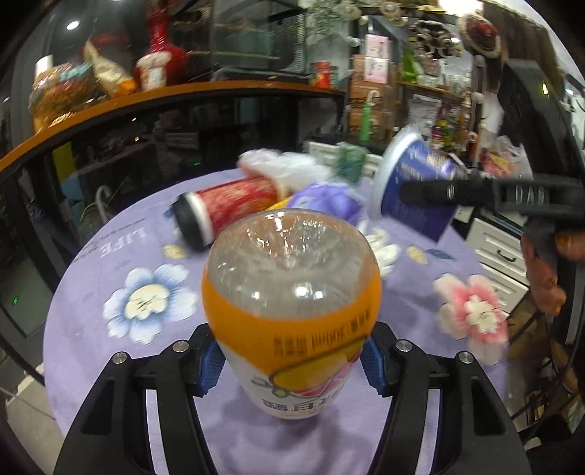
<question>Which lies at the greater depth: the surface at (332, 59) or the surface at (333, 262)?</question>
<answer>The surface at (332, 59).</answer>
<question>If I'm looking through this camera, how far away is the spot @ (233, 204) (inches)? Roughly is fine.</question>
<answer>Around 12 in.</answer>
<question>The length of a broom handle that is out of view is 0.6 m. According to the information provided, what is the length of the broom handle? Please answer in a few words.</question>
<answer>0.6 m</answer>
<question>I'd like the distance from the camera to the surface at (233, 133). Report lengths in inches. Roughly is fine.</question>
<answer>Around 59 in.</answer>
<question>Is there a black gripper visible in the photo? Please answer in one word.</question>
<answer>Yes</answer>
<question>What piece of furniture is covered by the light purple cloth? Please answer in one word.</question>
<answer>Table</answer>
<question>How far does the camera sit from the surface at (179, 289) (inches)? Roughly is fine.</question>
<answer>Around 10 in.</answer>
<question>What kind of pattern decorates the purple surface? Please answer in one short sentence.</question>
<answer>It is decorated with a floral pattern.</answer>
